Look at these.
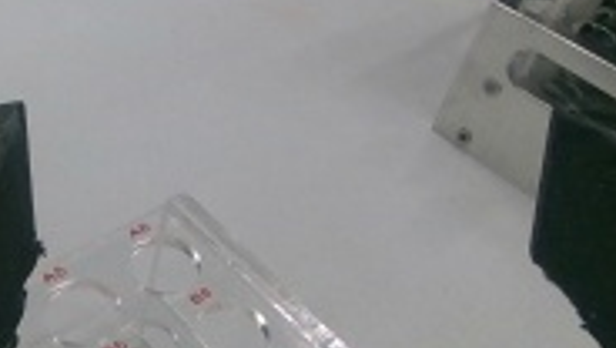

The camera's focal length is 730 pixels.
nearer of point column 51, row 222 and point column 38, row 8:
Point column 51, row 222.
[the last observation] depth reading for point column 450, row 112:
35.5 cm.
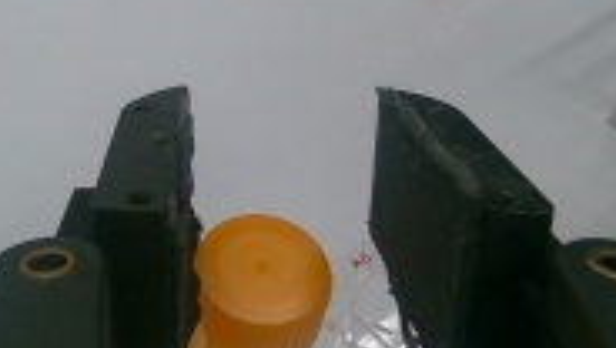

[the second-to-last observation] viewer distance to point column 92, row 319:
15.9 cm.
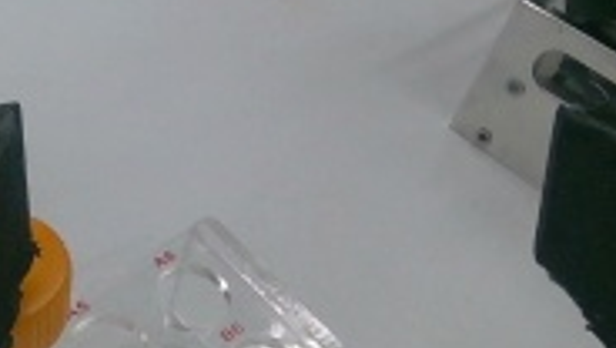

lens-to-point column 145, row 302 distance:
16.1 cm.
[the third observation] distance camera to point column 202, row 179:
29.0 cm.
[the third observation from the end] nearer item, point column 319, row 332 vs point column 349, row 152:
Point column 319, row 332.
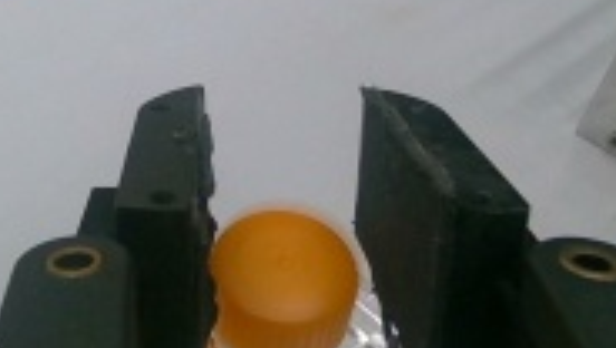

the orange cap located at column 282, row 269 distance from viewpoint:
8.6 cm.
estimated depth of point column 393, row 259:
9.7 cm.
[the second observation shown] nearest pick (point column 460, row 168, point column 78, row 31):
Point column 460, row 168.
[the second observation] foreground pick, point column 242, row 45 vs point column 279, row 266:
Point column 279, row 266.
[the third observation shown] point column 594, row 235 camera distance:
9.6 cm.
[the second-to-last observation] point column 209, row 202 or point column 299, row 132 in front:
Point column 209, row 202.
